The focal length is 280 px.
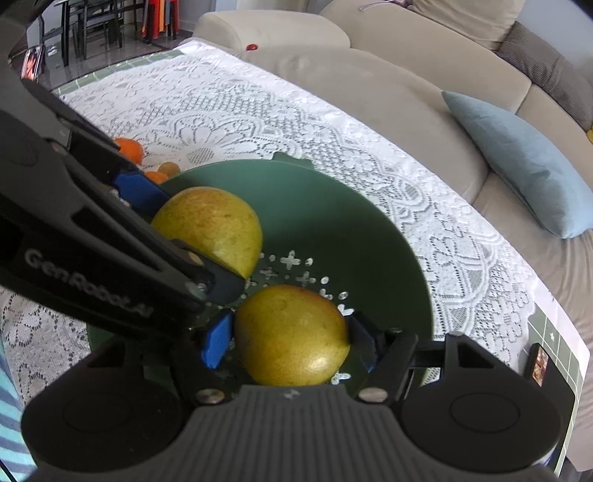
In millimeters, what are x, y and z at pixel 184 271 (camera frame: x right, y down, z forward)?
(-35, 7, 85)

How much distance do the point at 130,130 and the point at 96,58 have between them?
9.026 ft

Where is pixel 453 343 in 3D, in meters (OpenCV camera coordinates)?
(0.052, 0.030, 0.075)

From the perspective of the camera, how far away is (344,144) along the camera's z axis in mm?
381

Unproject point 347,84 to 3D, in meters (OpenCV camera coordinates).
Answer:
(0.124, -0.375, 0.542)

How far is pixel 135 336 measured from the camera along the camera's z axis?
60mm

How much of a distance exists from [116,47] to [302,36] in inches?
100.67

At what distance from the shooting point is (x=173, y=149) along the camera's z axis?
310 mm

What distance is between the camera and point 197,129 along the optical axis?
13.45 inches

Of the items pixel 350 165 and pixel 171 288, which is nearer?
pixel 171 288

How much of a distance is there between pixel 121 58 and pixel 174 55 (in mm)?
2037

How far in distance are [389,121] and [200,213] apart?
0.473 m

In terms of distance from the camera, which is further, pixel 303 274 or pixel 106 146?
pixel 303 274

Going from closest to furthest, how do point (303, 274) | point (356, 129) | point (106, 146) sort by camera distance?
point (106, 146) → point (303, 274) → point (356, 129)

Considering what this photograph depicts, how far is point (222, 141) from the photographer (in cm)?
33.2

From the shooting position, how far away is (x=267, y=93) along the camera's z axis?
0.445 meters

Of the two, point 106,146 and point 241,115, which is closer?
point 106,146

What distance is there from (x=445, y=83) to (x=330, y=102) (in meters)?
0.701

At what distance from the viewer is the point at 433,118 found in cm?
52.5

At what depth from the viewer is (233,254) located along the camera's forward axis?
13.3cm

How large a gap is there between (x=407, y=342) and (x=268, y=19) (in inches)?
42.25

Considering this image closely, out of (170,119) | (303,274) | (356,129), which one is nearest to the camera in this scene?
(303,274)

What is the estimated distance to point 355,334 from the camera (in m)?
0.121
